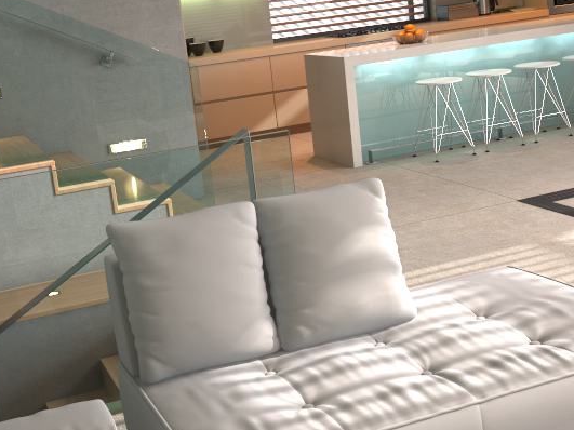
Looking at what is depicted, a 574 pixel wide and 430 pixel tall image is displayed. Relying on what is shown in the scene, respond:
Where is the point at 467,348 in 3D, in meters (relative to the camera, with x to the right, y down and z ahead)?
(0.55, 0.40, 2.93)

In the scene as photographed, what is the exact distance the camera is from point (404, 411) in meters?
2.57

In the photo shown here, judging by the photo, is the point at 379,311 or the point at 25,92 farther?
the point at 25,92

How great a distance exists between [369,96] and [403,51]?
0.47 m

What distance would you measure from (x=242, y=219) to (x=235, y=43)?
7155 millimetres

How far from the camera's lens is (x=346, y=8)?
10.5m

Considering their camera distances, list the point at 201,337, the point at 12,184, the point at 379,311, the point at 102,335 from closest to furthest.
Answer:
the point at 201,337
the point at 379,311
the point at 12,184
the point at 102,335

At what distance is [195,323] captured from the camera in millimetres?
2925

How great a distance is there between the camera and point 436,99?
762 cm

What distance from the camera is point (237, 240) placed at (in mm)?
3016

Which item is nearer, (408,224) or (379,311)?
(379,311)

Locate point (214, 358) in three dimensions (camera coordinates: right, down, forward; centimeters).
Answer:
(-23, 44, 298)

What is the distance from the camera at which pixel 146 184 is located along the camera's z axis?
3.56 metres

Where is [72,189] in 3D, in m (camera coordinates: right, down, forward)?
(-0.78, -0.09, 3.46)

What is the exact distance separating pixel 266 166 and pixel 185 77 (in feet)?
7.08

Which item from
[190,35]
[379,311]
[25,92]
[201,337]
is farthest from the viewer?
[190,35]

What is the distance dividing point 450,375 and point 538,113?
6222 millimetres

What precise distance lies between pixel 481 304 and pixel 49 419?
1.62m

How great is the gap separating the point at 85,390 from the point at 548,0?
27.8 ft

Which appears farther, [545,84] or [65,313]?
[545,84]

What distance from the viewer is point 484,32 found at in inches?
329

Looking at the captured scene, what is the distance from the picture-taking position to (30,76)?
5.38 meters

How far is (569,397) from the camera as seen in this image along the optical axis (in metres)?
2.71
